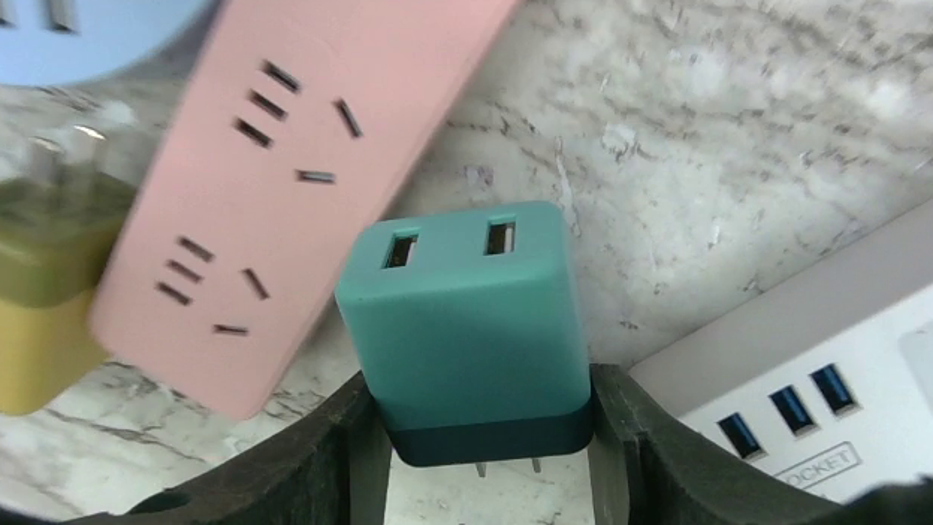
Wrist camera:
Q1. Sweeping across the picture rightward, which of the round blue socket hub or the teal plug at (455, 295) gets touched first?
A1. the round blue socket hub

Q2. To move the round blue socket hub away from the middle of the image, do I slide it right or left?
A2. left

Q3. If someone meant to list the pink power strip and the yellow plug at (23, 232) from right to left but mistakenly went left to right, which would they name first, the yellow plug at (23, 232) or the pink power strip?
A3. the yellow plug

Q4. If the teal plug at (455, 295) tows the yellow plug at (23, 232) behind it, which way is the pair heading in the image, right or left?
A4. right

